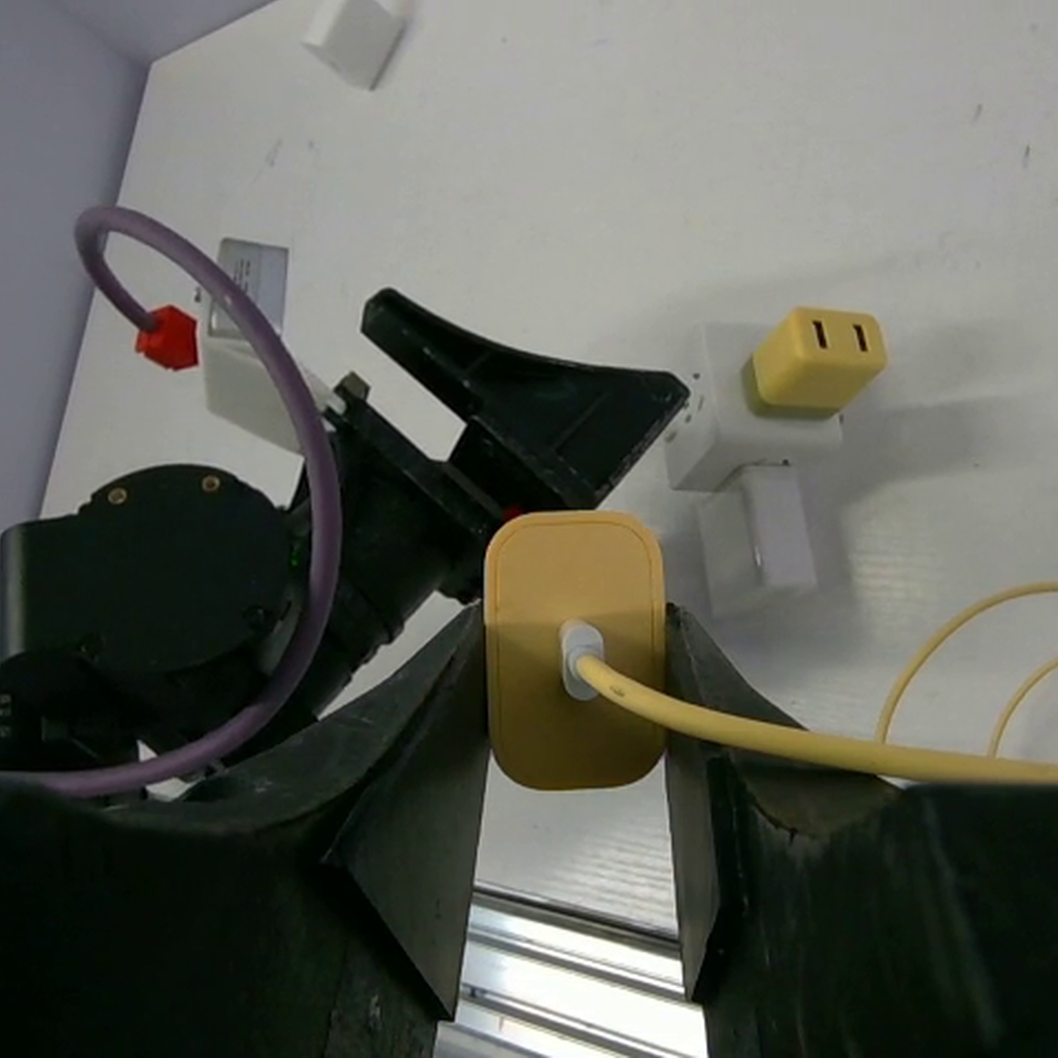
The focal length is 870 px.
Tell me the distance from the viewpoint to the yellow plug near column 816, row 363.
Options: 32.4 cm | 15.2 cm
32.4 cm

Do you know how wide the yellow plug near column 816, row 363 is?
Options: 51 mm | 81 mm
51 mm

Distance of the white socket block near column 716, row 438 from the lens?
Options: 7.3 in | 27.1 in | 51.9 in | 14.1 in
14.1 in

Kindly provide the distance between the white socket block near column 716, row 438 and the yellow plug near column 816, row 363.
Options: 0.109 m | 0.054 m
0.054 m

